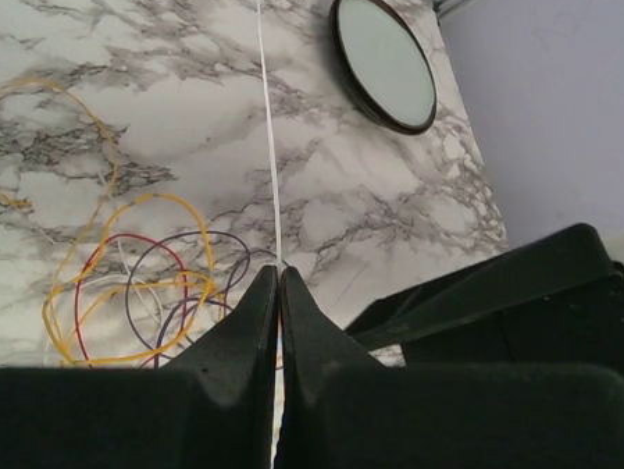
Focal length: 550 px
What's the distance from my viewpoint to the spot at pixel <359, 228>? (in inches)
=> about 23.6 inches
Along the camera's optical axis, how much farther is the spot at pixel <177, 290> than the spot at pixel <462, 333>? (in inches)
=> about 7.1 inches
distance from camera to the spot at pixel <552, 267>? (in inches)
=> about 8.2 inches
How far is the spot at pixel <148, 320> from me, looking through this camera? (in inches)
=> about 15.7 inches
